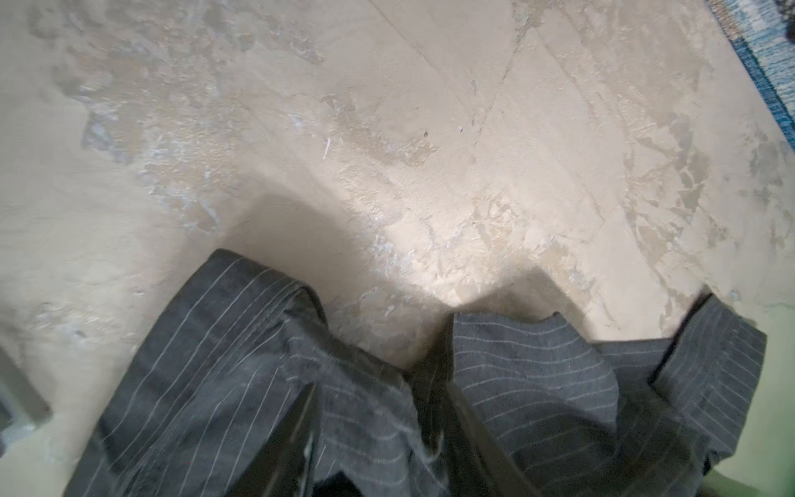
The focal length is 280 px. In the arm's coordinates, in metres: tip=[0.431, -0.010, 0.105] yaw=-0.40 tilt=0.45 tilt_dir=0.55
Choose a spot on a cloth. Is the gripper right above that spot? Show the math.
Cloth: at (608, 418)
Spot straight below the gripper: (341, 309)
Offset right in the image ≈ 0.204 m
Offset up in the image ≈ -0.093 m
Image right, in the arm's axes = (cos(yaw), sin(yaw)) = (cos(-0.40), sin(-0.40)) = (0.921, -0.389)
Image up, in the arm's axes = (-sin(yaw), cos(yaw)) = (0.389, 0.921)
Move = offset right × image right + offset up × image up = 0.204 × (0.921, -0.389) + (-0.093) × (0.389, 0.921) = (0.152, -0.165) m
Goal = tip + move = (0.431, -0.010) + (0.152, -0.165) = (0.583, -0.175) m
Distance to move = √(0.152² + (-0.165)²) = 0.224 m
Lined up (within 0.02 m)? 0.224 ≥ 0.02, so no
